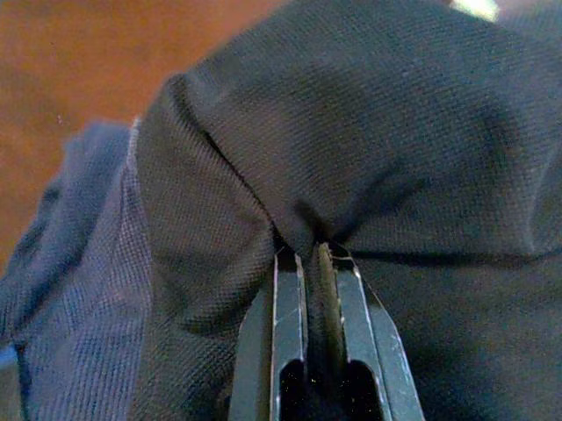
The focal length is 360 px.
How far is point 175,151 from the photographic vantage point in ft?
0.31

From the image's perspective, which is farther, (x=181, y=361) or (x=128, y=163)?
(x=128, y=163)

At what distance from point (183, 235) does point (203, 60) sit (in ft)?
0.16

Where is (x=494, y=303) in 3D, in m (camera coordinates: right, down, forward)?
(0.054, 0.024, 0.091)

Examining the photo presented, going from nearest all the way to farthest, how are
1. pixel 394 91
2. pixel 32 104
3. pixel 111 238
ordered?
pixel 394 91, pixel 111 238, pixel 32 104

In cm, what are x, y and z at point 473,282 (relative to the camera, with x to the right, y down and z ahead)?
(4.8, 1.8, 9.1)

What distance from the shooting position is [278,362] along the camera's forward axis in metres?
0.06

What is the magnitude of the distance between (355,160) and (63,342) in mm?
101

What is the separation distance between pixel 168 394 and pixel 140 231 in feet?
0.16

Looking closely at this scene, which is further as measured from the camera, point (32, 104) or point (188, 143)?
point (32, 104)

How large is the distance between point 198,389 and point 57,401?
4.4 centimetres

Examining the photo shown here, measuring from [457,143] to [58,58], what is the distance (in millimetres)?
242

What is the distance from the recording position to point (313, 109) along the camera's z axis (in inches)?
3.02

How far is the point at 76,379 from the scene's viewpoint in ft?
0.32

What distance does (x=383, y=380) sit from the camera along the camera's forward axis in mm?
61

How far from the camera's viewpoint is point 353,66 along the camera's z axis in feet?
0.24

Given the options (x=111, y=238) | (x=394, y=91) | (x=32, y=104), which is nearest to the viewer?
(x=394, y=91)

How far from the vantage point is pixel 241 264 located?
0.297ft

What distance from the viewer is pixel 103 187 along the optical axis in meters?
0.12

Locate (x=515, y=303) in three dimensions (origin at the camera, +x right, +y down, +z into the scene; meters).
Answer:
(0.059, 0.024, 0.091)

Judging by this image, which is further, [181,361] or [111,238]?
[111,238]

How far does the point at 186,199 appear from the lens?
0.10m

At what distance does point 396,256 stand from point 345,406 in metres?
0.04
